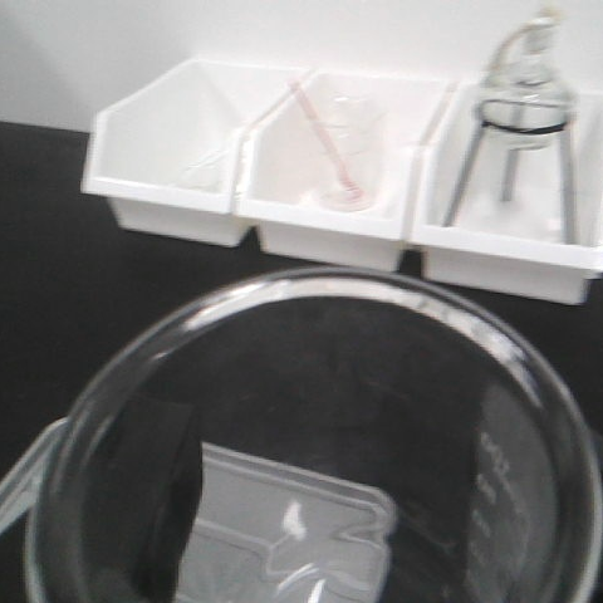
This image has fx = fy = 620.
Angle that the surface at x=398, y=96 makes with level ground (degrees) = 76°
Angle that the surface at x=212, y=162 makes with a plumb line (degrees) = 81°
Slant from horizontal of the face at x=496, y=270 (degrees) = 81°
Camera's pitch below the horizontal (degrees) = 39°
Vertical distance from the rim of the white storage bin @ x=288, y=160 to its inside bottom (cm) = 10.9 cm
